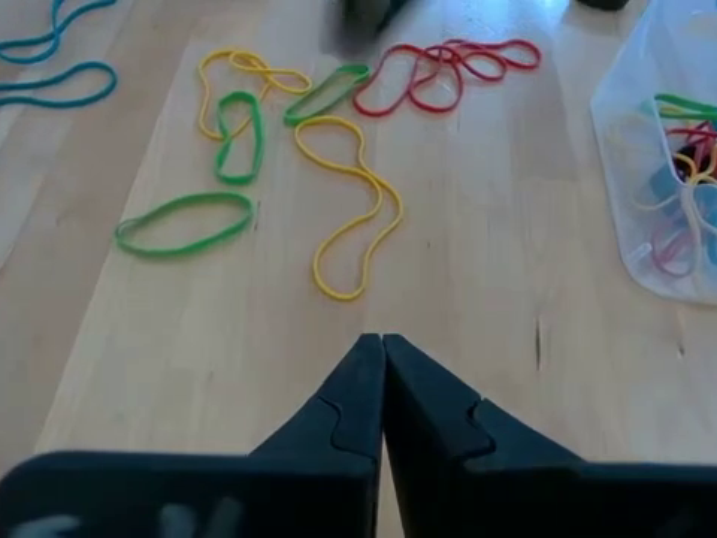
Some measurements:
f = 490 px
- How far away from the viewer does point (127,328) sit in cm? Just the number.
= 22.9
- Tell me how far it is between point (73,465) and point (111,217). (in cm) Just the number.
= 25.4
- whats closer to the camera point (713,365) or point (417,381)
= point (417,381)
